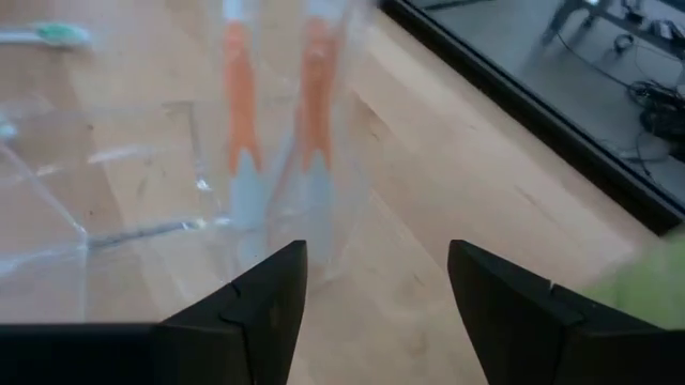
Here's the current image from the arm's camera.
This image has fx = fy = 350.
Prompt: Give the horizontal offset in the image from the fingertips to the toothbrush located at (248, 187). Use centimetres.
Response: 7 cm left.

